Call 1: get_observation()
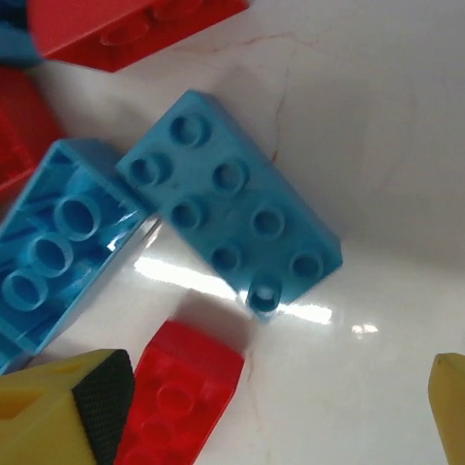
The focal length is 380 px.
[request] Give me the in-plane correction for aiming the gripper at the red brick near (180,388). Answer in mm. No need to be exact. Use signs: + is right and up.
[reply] -32, -28
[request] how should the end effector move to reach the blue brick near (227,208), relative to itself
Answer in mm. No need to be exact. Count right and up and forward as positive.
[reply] -15, 31, 29
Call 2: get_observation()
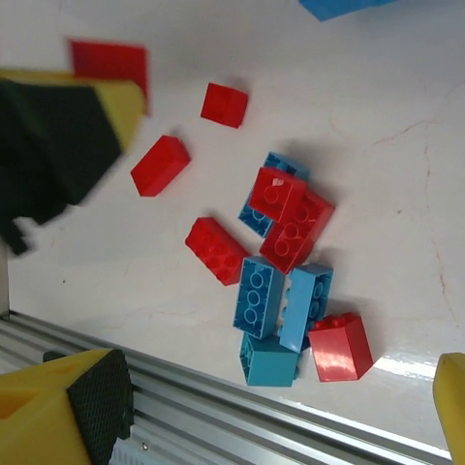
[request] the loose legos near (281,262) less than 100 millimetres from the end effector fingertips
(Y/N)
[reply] N
